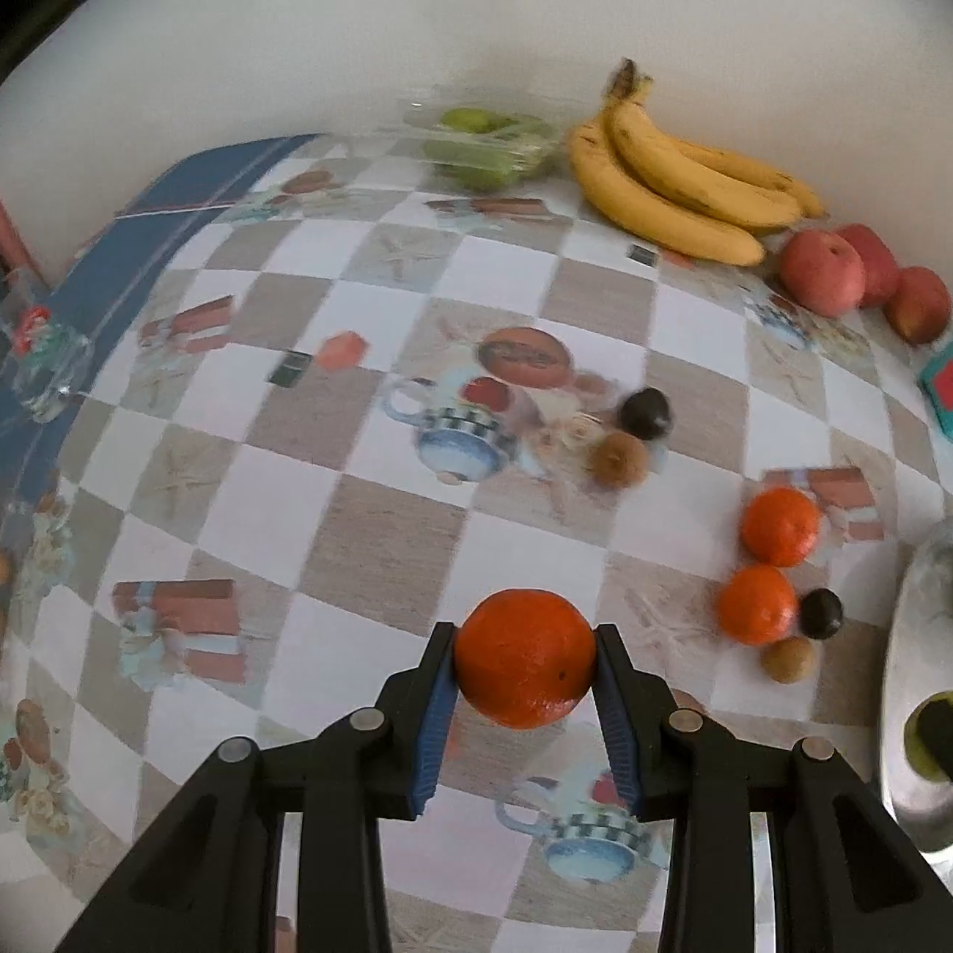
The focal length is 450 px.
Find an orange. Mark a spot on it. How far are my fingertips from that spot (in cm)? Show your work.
Where the fingertips would meet: at (519, 633), depth ≈ 13.1 cm
Orange: at (522, 646), depth ≈ 9.6 cm
Forward = object depth - fingertip depth = 9.6 - 13.1 = -3.5 cm
Right of the fingertips ≈ 0.1 cm
Down from the fingertips ≈ -0.6 cm
Distance = √(forward² + right² + down²) = √((-3.5)² + 0.1² + (-0.6)²) = 3.6 cm
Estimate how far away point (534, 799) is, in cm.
16.8
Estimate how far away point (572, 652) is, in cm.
9.9
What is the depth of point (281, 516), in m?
0.20
